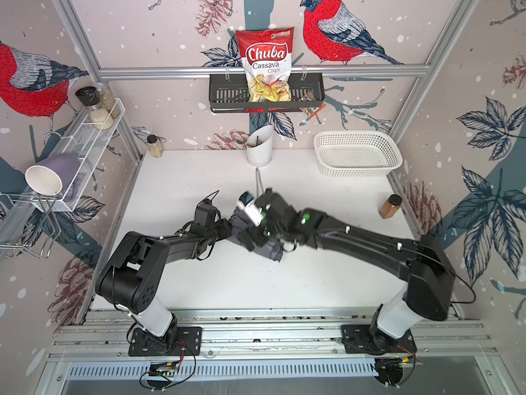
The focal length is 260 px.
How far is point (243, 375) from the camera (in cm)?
69.9
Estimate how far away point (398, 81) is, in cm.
104.4
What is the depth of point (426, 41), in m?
0.894
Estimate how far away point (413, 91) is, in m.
1.020
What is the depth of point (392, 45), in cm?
91.3
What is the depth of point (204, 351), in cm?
73.6
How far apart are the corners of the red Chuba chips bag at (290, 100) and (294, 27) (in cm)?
22.1
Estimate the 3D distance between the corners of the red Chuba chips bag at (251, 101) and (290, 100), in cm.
13.7
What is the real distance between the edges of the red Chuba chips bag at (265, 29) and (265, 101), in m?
0.214
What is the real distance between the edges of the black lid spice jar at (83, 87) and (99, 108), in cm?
8.0
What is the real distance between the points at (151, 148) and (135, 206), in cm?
28.1
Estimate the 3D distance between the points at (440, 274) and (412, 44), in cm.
80.2
